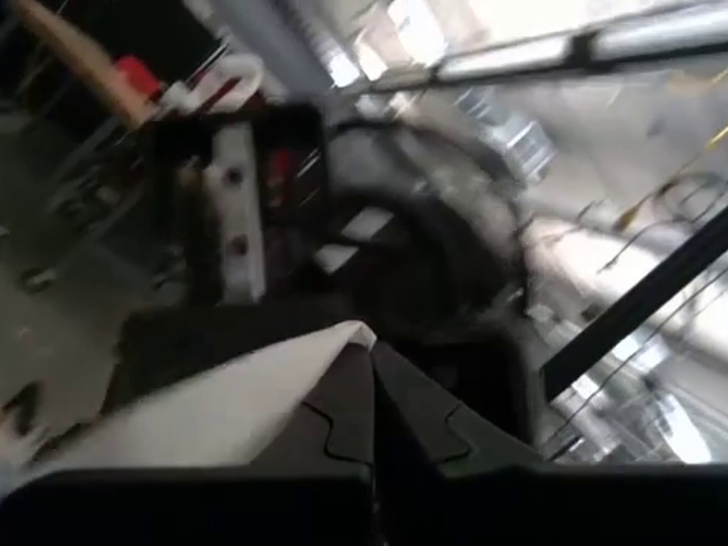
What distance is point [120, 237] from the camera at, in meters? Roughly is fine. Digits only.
2.97

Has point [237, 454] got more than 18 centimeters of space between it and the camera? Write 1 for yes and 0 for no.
0

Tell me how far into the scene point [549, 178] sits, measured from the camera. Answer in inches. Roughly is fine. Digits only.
165

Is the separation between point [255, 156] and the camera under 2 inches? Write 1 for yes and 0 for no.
0

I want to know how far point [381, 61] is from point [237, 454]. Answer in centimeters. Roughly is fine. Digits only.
461

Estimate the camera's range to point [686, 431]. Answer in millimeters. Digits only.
4072

